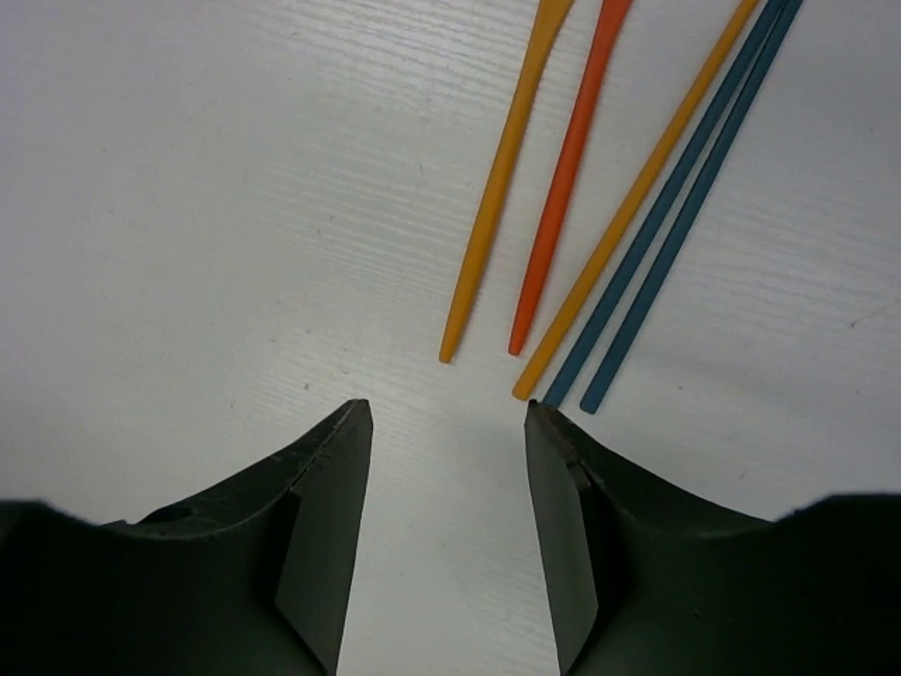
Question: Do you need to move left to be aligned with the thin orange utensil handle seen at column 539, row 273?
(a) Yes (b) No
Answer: b

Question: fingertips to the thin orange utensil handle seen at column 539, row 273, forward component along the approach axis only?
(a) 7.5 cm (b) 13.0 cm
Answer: a

